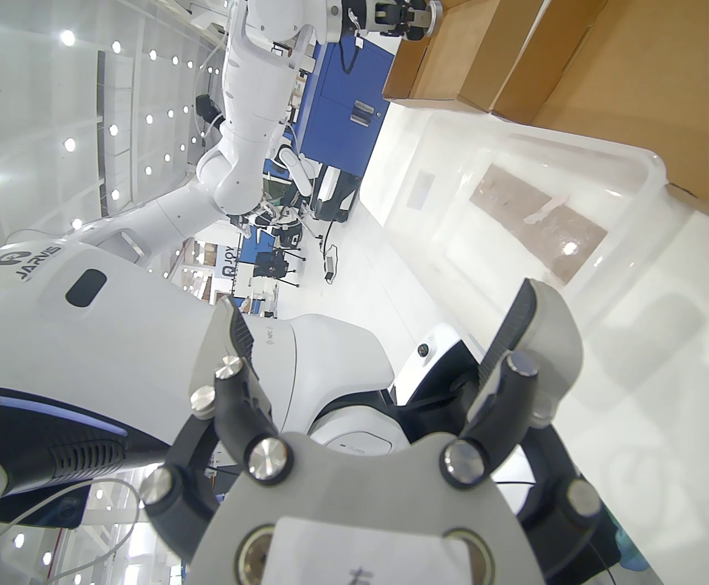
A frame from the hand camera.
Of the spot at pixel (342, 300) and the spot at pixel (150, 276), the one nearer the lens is the spot at pixel (150, 276).
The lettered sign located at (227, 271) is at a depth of 4.26 metres.
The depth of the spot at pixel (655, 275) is 0.21 metres.
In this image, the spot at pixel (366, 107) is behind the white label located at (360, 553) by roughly 1.29 metres.
